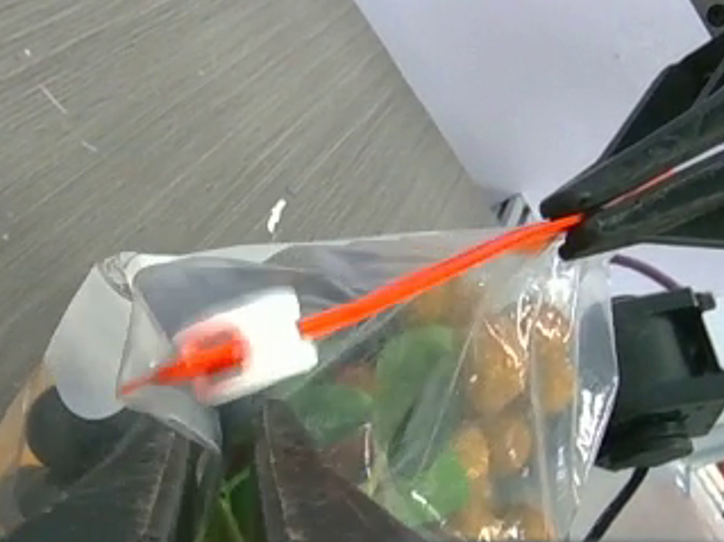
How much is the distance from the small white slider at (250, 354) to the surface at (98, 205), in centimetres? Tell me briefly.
It's about 27.7 centimetres.
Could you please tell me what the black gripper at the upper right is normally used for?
It is normally used for grasping and holding things.
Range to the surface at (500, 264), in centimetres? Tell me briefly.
Roughly 19.9 centimetres from the viewpoint.
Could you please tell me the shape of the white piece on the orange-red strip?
It is roughly rectangular.
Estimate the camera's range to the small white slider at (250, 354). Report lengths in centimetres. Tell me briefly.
13.9 centimetres, roughly.
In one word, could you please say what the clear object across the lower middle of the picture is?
Bag
